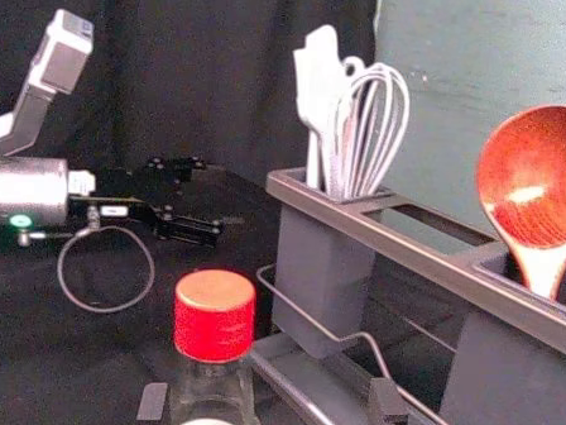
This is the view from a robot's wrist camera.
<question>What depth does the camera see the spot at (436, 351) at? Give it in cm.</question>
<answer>45.2 centimeters</answer>
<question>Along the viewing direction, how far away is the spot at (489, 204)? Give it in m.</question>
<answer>0.255 meters</answer>
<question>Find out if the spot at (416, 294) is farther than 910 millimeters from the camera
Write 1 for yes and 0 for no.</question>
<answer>0</answer>
